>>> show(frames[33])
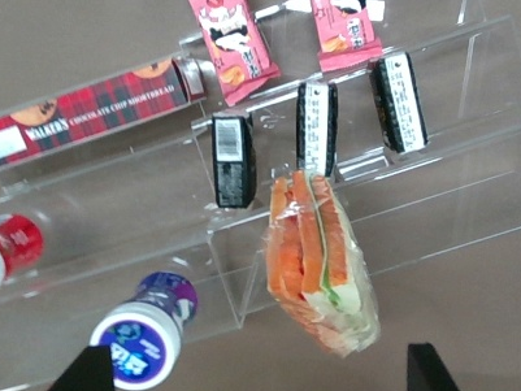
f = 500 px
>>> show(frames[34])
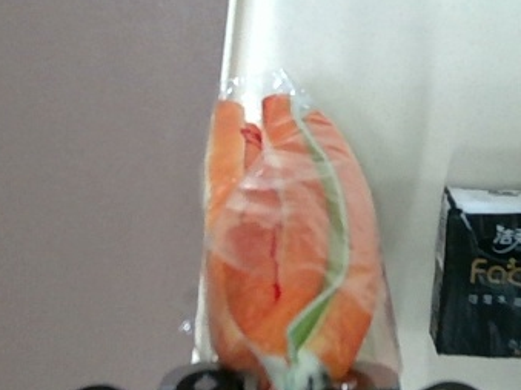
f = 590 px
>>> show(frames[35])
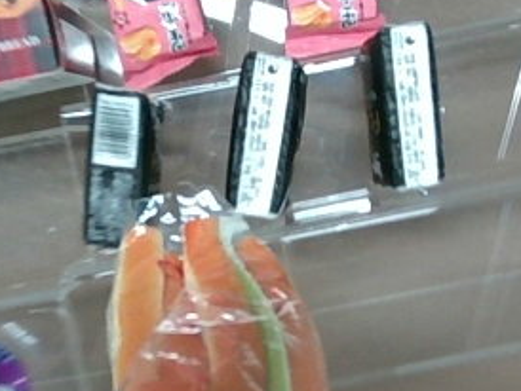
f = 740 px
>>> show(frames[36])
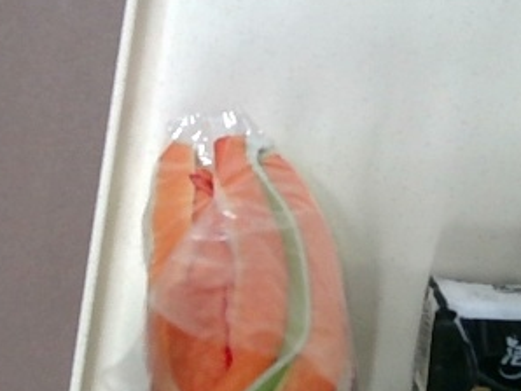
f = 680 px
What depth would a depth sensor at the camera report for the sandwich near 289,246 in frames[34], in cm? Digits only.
13.4
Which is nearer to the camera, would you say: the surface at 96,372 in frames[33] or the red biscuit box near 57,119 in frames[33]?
surface at 96,372 in frames[33]
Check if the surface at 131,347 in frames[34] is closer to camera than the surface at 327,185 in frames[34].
nope
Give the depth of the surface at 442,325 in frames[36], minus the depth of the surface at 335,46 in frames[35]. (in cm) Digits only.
-23.3
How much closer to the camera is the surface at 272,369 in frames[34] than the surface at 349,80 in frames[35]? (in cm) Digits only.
34.6
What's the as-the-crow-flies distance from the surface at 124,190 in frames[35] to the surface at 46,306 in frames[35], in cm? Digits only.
17.8
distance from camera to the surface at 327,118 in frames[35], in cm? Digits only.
47.5
